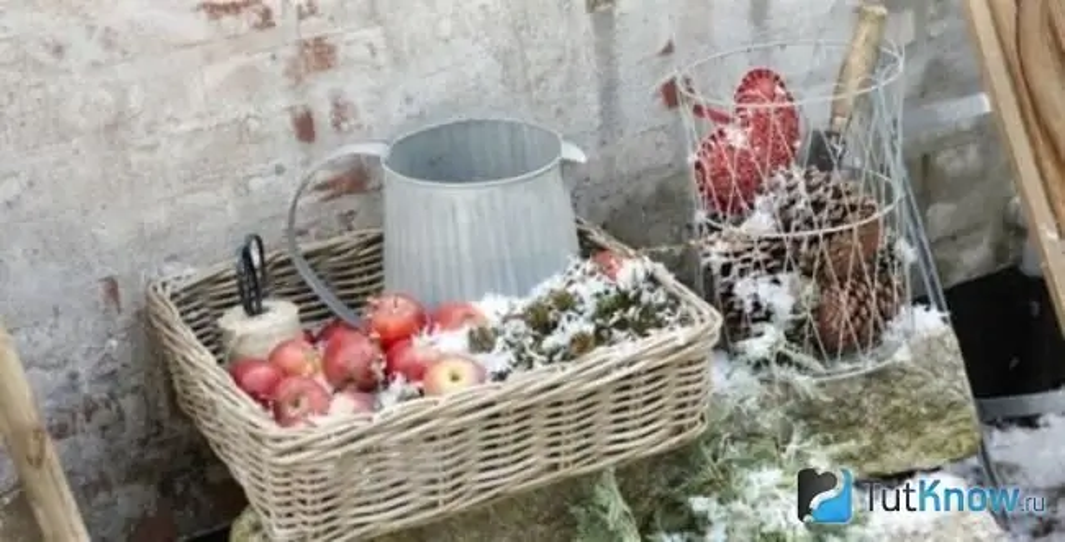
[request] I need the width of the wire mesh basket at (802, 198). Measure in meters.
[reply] I'd say 0.234 m.
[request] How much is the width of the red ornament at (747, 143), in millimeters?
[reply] Close to 119 mm.
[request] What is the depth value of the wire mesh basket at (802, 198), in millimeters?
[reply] Approximately 2518 mm.
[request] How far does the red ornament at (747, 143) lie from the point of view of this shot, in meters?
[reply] Depth: 2.533 m.
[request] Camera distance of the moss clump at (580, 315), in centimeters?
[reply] About 232.2 cm.
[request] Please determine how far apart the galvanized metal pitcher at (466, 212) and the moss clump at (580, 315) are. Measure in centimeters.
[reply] Around 16.4 cm, point to point.
